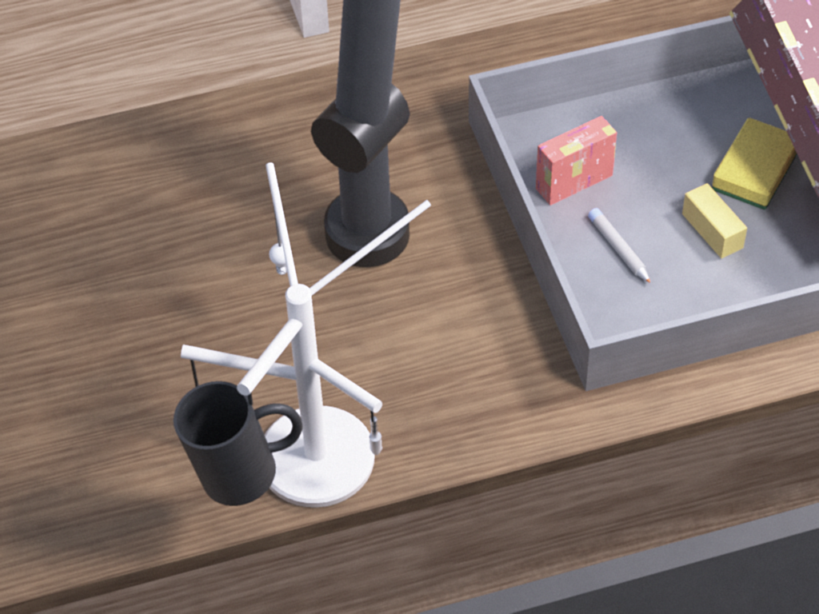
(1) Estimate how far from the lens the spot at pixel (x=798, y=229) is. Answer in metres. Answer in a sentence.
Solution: It's about 2.05m away.
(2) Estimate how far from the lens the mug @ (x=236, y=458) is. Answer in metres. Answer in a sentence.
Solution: It's about 1.64m away.
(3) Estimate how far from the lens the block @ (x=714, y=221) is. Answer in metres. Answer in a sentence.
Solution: It's about 2.01m away.
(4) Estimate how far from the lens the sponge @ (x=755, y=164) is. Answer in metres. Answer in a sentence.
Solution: It's about 2.07m away.
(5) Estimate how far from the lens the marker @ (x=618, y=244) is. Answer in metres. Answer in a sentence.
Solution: It's about 2.02m away.
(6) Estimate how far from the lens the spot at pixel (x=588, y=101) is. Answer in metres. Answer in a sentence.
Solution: It's about 2.17m away.
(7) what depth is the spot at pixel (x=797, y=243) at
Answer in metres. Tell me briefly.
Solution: 2.03m from the camera.
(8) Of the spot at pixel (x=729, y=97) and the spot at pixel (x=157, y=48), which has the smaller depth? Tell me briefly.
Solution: the spot at pixel (x=729, y=97)
